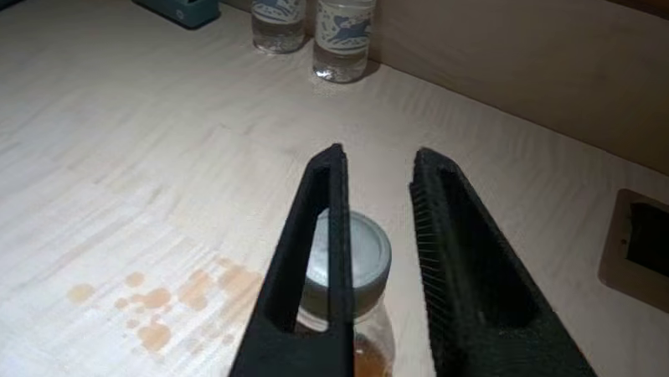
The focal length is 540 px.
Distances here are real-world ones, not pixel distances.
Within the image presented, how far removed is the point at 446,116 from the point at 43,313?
42.4cm

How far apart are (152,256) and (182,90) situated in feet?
0.730

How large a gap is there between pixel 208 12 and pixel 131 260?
1.214 feet

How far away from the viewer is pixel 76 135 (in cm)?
51.9

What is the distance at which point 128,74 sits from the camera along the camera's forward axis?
59.4 cm

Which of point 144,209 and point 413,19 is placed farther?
point 413,19

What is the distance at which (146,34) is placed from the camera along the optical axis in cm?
65.6

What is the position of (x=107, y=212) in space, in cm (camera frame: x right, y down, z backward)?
(-19.1, 2.0, -45.5)

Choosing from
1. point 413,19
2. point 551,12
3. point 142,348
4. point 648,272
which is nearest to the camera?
point 142,348

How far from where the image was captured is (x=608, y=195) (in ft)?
1.715

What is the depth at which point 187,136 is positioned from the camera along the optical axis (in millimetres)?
531

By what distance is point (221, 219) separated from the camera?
461 millimetres

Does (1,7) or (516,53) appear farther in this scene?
(1,7)

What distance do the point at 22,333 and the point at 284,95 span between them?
0.339m

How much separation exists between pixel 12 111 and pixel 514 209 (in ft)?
1.633

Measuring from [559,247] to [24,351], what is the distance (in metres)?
0.424

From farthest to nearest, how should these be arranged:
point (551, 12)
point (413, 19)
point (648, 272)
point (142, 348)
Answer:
point (413, 19) > point (551, 12) > point (648, 272) > point (142, 348)

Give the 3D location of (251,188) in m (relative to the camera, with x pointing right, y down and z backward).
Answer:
(-0.075, 0.000, -0.488)

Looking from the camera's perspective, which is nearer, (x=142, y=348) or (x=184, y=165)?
(x=142, y=348)

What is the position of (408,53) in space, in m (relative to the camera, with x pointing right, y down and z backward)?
(0.085, -0.157, -0.627)

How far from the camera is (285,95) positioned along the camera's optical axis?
59.3 centimetres

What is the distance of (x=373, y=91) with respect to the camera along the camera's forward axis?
0.613 m

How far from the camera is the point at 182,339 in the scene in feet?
1.251
